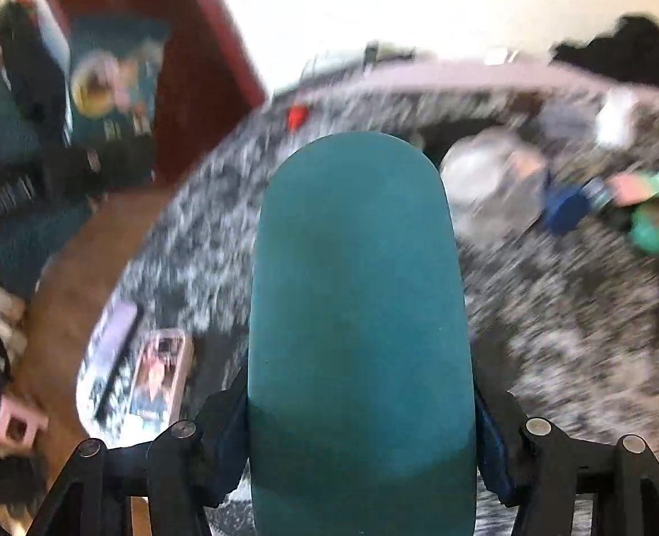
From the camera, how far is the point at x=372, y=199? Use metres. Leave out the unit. 0.103
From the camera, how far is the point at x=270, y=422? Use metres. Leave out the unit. 0.087
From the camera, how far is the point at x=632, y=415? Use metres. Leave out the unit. 0.168
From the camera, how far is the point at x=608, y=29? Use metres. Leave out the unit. 0.404
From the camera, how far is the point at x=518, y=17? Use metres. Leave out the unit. 0.506
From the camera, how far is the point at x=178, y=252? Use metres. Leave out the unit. 0.481
